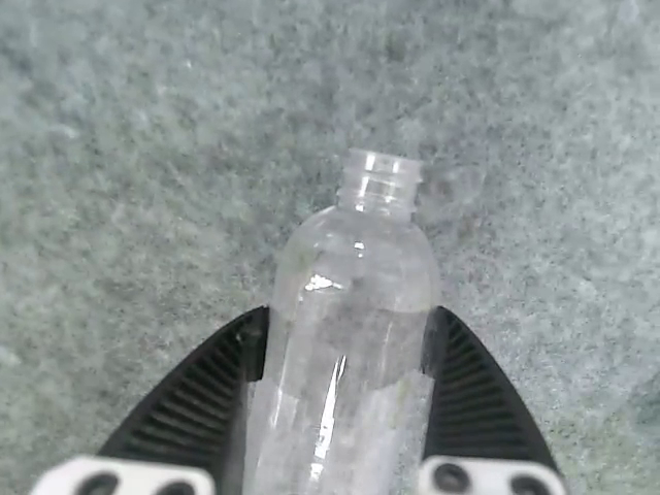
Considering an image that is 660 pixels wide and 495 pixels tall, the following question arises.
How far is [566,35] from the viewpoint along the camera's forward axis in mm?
139

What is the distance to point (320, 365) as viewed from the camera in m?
0.14

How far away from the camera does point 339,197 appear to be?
0.13 m

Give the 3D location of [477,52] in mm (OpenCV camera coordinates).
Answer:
(44, -56, 137)

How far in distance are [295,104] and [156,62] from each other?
0.04 metres

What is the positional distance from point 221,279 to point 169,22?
0.07 m

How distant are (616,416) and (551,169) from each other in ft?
0.33

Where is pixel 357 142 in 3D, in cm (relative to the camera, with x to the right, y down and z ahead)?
(0.9, -3.0, 13.7)

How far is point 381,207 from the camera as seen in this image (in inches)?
5.20

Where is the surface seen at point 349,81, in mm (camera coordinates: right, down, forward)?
(6, -46, 133)

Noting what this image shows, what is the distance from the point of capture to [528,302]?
158mm

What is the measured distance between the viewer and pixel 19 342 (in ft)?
0.45

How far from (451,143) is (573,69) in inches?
1.70

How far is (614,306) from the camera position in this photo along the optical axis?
164 millimetres

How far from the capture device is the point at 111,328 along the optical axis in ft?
0.46

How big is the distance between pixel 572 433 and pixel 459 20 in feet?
0.49

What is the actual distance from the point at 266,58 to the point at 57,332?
0.324 feet

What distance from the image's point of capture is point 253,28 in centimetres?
12.6
